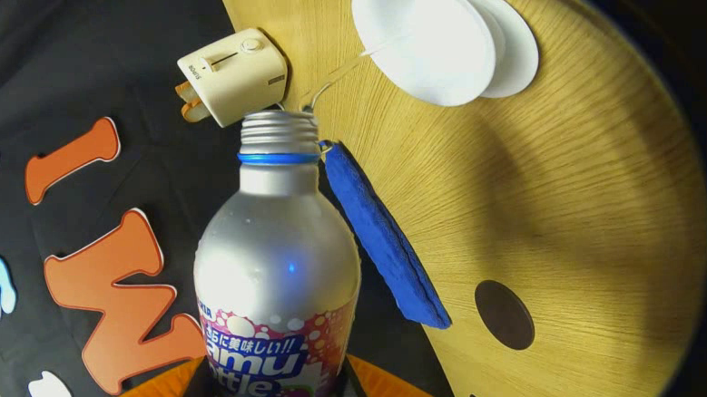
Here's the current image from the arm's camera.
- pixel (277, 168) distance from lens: 3 inches.
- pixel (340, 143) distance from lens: 18 inches.
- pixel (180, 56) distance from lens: 20 inches.
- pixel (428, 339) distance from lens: 19 inches.
